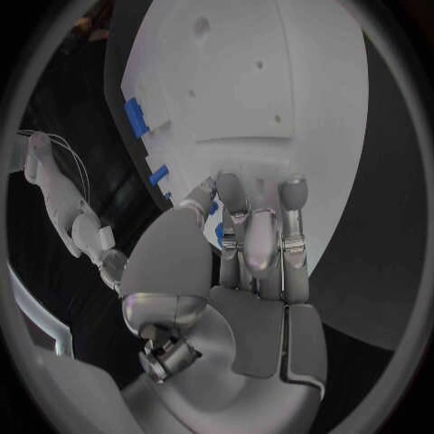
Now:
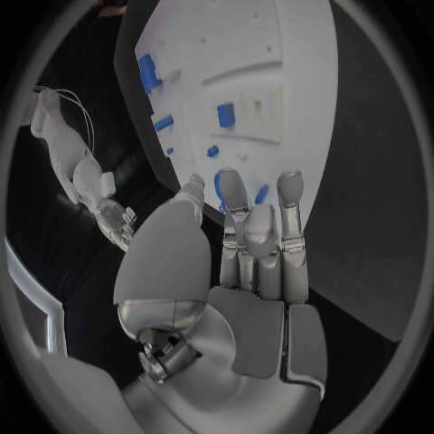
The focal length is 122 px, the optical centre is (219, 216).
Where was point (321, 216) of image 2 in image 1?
[325, 273]
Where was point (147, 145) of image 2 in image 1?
[146, 179]
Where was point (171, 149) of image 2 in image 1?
[169, 193]
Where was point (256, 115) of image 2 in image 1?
[260, 191]
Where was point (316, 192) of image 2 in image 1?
[321, 257]
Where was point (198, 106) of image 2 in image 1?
[194, 163]
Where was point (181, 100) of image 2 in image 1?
[174, 152]
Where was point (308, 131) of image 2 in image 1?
[318, 210]
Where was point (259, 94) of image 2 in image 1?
[265, 171]
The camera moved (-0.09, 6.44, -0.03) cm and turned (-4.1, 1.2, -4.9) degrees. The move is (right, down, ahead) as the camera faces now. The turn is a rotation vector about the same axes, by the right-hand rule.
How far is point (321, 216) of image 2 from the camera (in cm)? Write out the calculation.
Same point in image 1: (325, 273)
Lens distortion: too large to triangulate
Estimated depth ≈ 12.9 cm
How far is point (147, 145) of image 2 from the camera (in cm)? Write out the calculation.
Same point in image 1: (146, 179)
Lens distortion: too large to triangulate
Estimated depth ≈ 46.9 cm
